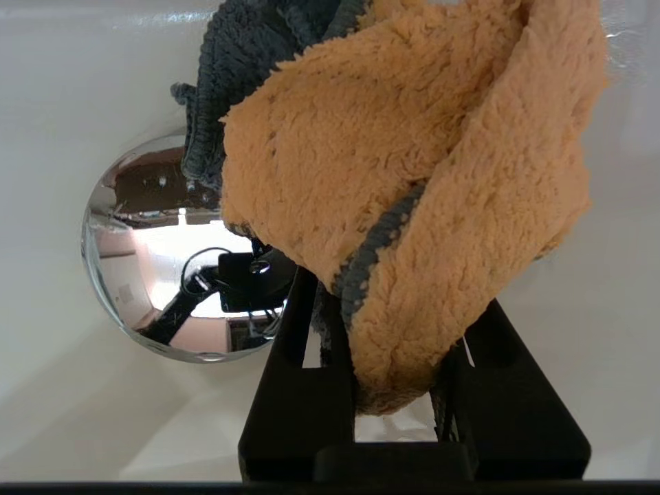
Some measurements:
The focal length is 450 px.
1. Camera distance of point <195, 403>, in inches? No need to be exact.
roughly 7 in
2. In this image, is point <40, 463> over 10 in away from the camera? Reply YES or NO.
NO
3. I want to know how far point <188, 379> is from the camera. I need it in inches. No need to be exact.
roughly 6 in
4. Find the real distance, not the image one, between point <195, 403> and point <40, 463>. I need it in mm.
roughly 63 mm
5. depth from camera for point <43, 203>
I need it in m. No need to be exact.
roughly 0.16 m
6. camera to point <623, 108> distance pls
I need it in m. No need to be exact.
roughly 0.14 m
